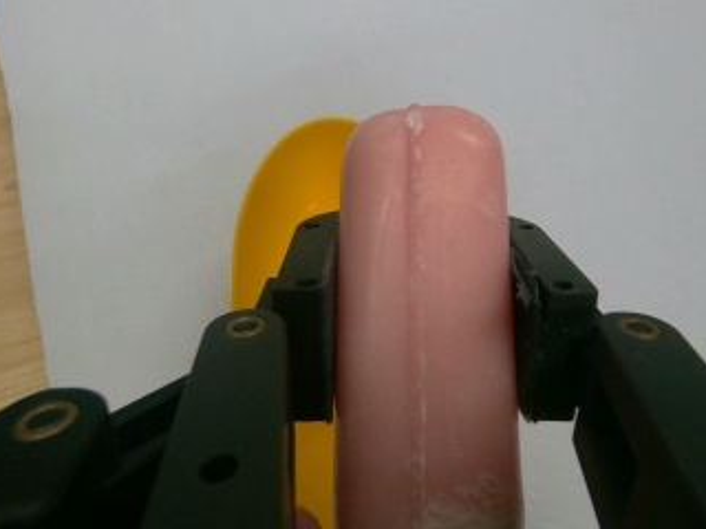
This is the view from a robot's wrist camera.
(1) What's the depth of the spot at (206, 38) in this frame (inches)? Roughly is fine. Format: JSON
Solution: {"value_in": 9}
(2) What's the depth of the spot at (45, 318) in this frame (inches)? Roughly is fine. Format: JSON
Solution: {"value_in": 7}
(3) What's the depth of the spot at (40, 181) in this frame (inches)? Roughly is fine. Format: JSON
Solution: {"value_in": 8}
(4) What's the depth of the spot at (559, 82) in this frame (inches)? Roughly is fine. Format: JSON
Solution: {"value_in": 9}
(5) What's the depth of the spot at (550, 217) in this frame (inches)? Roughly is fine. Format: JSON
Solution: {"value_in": 8}
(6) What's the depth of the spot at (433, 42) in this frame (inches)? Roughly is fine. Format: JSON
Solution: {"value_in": 9}
